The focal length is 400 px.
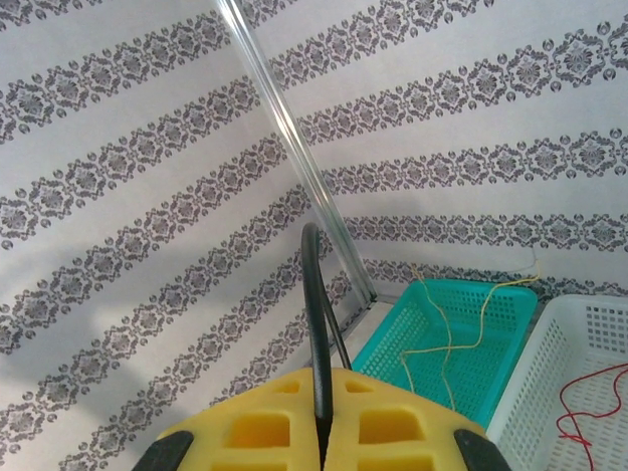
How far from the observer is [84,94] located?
2.150ft

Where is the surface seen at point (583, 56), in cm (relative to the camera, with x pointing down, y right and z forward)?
(-22.6, 34.1, 49.6)

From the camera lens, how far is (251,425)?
0.231 feet

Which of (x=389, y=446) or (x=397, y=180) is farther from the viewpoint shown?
(x=397, y=180)

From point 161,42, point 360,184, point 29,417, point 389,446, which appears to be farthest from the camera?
point 360,184

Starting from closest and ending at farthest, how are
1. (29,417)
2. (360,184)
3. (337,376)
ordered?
1. (337,376)
2. (29,417)
3. (360,184)

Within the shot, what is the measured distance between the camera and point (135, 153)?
713mm

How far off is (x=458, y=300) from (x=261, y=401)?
810mm

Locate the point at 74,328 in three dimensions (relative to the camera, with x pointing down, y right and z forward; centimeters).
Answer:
(15.8, -40.5, 66.3)

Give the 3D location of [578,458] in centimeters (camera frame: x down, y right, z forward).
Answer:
(30.9, 36.6, 53.8)

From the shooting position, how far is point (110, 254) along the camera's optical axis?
69.4cm

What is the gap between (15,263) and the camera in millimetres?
606

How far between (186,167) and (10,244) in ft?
1.033

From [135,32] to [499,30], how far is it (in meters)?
0.601

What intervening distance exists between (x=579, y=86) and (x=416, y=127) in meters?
0.257

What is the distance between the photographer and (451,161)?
2.323ft

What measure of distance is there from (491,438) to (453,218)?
0.404m

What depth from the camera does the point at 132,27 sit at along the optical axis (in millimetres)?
697

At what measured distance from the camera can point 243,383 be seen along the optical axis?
2.897 feet

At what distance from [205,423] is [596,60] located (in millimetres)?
617

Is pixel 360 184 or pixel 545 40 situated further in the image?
pixel 360 184

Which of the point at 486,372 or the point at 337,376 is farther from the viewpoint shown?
the point at 486,372

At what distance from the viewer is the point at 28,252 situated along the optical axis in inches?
24.25
